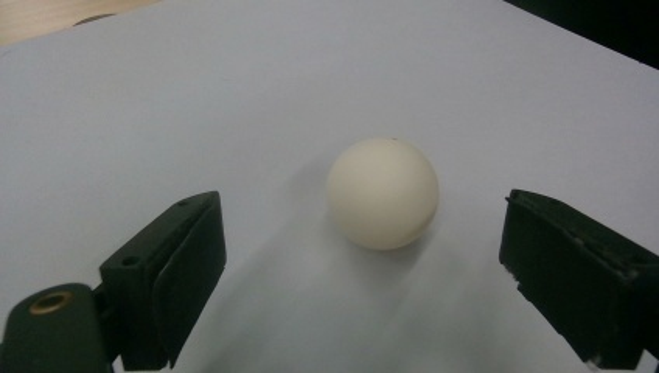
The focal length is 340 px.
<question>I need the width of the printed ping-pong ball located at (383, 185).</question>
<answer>3.6 centimeters</answer>
